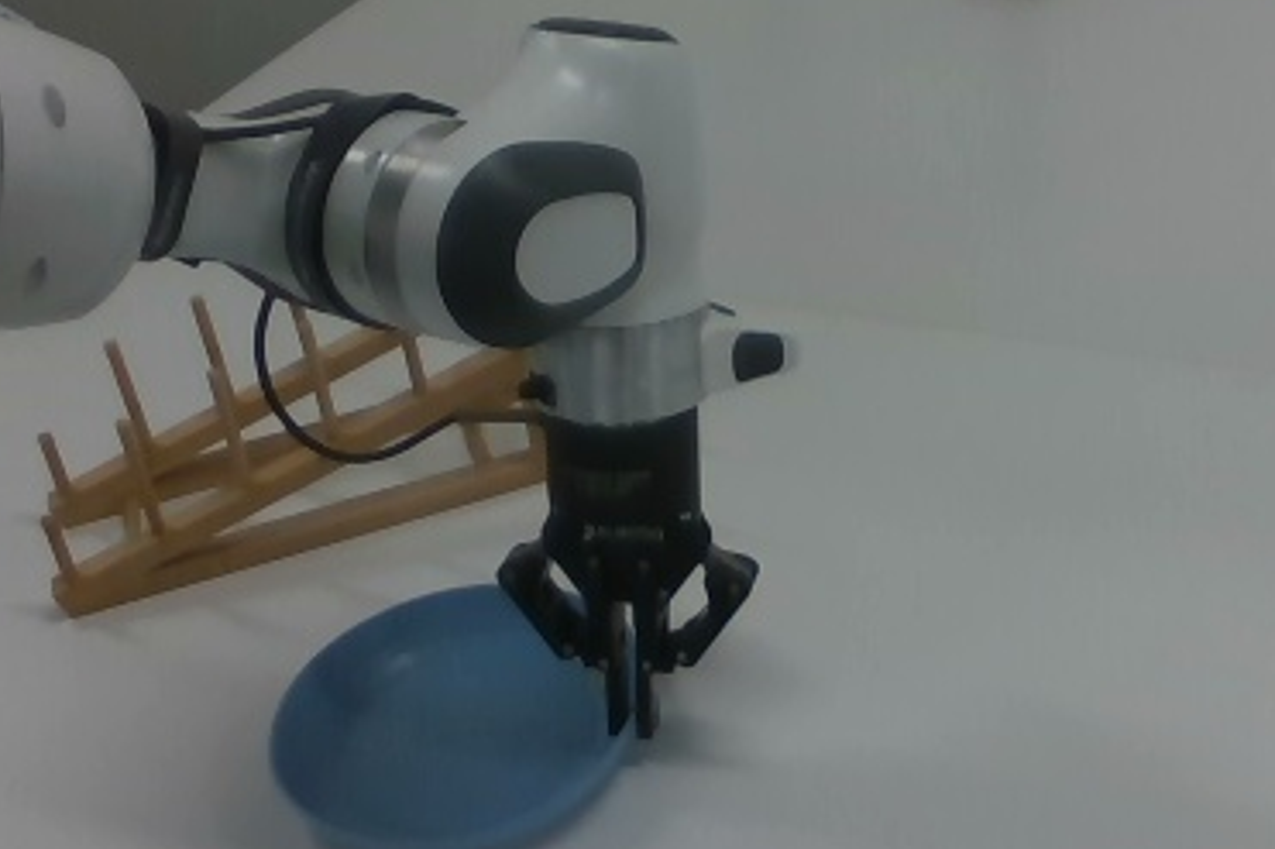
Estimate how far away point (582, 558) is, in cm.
101.0
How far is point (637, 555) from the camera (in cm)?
100.8
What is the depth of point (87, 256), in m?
0.699
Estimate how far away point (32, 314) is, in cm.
70.5
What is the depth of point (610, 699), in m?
1.044
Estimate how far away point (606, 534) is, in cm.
101.3
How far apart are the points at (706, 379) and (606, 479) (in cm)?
6.6
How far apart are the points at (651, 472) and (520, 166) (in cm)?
18.2
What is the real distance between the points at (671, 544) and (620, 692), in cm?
8.9
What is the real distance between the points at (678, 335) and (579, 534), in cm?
12.2
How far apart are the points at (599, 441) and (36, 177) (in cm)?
35.0
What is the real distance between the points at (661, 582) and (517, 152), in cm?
25.1
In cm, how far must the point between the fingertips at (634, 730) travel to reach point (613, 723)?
1.6
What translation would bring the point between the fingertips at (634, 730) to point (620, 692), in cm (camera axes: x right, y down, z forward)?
-0.6, -2.1, -1.5
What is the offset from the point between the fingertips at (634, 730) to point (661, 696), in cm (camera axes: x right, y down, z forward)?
1.4, -2.0, -1.8
